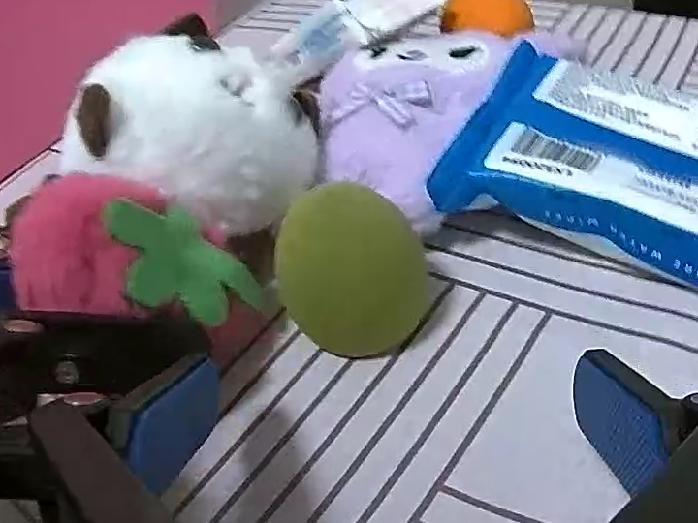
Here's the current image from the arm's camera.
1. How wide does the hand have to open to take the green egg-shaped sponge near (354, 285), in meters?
Around 0.037 meters.
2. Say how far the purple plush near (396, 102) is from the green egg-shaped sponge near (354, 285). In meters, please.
Around 0.072 meters.
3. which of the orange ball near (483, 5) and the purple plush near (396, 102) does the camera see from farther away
The orange ball.
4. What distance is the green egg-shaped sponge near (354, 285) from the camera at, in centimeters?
Around 17.7 centimeters.
